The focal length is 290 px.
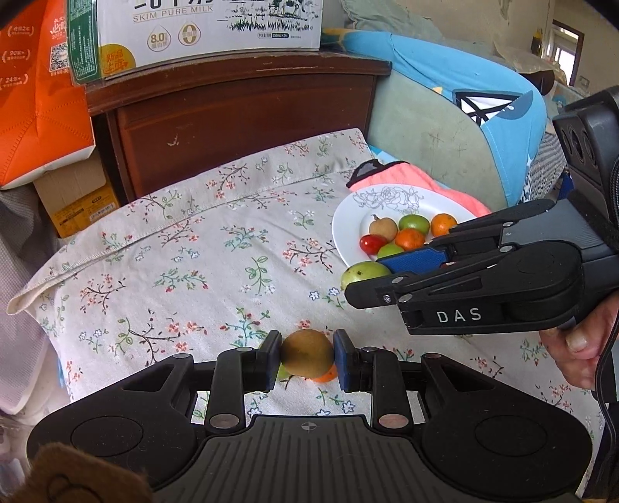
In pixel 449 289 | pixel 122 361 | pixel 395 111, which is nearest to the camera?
pixel 449 289

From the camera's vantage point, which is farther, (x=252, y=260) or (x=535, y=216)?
(x=252, y=260)

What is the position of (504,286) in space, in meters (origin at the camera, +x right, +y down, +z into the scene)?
(0.076, 0.007, 0.095)

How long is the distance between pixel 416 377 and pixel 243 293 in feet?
0.606

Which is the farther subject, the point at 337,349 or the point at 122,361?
the point at 122,361

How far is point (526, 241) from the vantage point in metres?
0.120

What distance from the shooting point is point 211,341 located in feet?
0.698

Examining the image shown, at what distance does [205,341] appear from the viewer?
0.697 ft

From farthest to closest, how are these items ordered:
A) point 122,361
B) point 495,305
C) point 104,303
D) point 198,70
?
point 198,70 > point 104,303 > point 122,361 > point 495,305

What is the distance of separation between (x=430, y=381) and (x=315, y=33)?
0.504m

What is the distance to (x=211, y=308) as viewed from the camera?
0.234 m

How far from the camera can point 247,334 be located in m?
0.220

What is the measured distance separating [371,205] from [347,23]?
0.617 m

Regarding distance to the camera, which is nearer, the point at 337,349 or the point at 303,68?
the point at 337,349

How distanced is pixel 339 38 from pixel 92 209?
0.588 metres

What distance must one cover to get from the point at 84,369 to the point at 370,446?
9.51 inches

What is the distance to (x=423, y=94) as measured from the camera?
0.408 m

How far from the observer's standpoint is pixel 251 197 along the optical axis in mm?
358

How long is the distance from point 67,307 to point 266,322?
209mm

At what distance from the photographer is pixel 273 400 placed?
0.608 feet

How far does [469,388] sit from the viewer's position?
7.3 centimetres

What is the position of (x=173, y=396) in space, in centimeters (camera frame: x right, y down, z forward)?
(-3.8, 3.6, 6.8)

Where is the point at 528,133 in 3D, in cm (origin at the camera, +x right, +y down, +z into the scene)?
(32.2, -19.8, 30.1)
